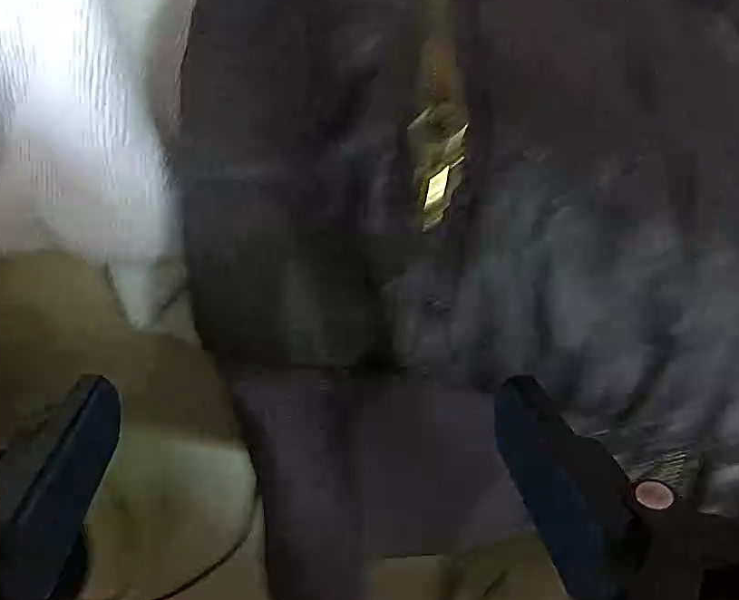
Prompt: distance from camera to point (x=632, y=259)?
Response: approximately 16.7 cm

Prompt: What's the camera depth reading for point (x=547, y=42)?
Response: approximately 16.3 cm

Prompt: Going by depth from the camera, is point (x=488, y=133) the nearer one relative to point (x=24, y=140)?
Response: no

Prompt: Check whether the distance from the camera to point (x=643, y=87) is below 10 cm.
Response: no

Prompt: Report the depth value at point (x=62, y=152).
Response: approximately 11.1 cm

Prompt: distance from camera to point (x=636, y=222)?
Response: approximately 16.6 cm

